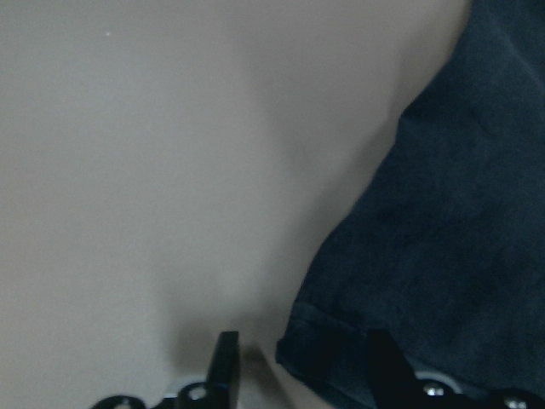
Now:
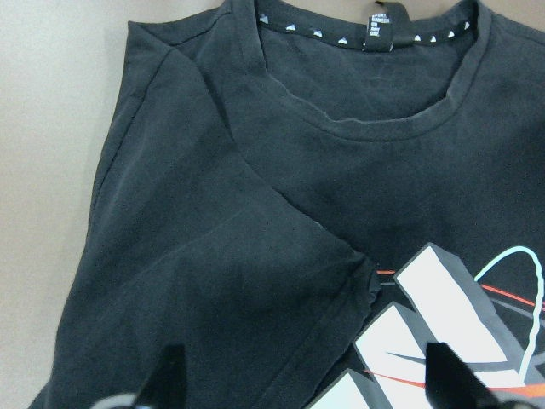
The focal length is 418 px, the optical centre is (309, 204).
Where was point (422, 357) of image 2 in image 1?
out of view
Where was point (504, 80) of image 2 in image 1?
out of view
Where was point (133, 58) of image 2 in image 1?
out of view
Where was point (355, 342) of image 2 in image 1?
out of view
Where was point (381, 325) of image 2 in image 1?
out of view
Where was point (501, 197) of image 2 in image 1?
out of view
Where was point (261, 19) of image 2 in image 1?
out of view
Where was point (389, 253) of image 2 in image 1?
out of view
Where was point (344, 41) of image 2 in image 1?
out of view
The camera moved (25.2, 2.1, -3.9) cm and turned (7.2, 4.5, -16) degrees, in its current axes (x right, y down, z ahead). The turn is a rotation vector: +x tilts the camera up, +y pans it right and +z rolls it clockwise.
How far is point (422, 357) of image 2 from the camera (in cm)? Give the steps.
In image 1: out of view, so can't triangulate
Estimated depth ≈ 26.9 cm
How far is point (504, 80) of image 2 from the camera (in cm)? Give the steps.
In image 1: out of view, so can't triangulate
Estimated depth ≈ 34.8 cm
